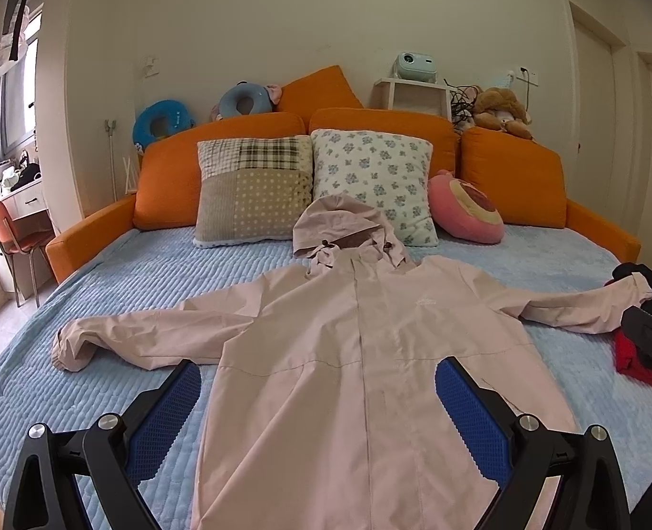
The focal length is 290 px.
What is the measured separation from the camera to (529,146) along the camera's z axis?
1042 millimetres

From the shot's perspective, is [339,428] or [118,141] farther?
[118,141]

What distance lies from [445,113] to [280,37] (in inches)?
33.07

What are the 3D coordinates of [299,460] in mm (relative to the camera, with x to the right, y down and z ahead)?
(-31, 237, 298)

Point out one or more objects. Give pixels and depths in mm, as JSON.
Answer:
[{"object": "hood", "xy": [337, 226], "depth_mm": 811}, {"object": "pillows", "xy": [313, 188], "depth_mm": 928}, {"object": "blue bed cover", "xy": [132, 284], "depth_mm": 682}]

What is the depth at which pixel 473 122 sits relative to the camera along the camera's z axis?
1.139m

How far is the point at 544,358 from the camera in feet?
1.342

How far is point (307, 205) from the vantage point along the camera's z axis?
0.909m

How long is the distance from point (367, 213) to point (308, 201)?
20.4 centimetres

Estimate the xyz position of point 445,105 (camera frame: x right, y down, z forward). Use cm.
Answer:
(53.8, -71.7, 109.1)

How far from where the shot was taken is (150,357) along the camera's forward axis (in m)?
0.444

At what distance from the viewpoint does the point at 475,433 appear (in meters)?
0.075

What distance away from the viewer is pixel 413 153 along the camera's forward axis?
89.1 cm

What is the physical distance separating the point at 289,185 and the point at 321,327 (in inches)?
20.71

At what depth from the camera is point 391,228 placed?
0.785 metres

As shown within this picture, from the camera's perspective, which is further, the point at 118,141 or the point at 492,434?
the point at 118,141

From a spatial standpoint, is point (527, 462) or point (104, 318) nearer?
point (527, 462)

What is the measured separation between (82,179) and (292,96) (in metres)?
1.026
